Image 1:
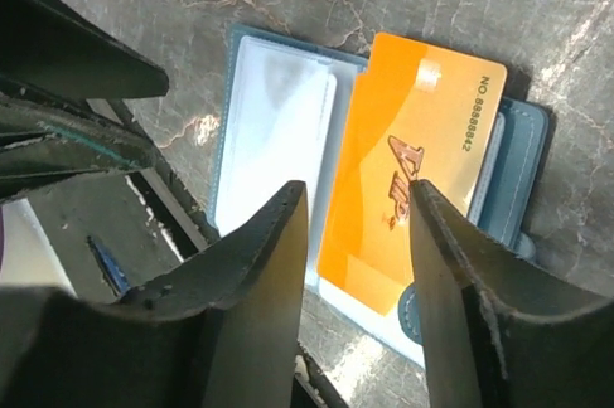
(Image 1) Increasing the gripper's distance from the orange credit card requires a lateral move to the left.
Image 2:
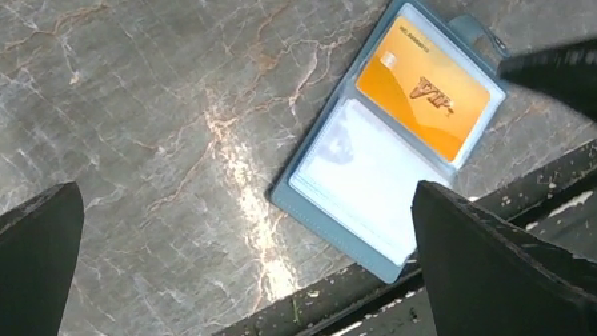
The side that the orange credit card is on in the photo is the right.
